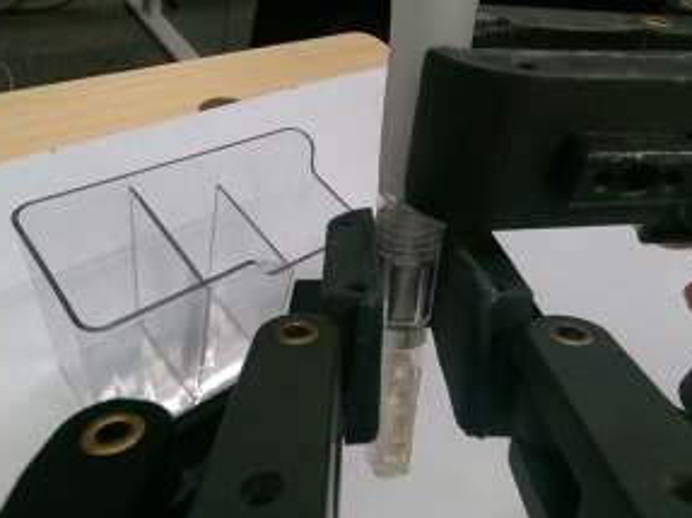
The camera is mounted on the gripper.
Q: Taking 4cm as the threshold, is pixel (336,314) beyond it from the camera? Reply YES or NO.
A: YES
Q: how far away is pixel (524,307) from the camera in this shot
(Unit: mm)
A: 77mm
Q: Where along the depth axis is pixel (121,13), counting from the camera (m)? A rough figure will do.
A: 1.66m
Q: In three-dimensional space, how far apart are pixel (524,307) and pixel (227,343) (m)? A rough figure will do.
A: 0.18m
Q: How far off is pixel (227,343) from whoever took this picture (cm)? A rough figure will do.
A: 24cm
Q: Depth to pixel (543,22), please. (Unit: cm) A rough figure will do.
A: 9cm
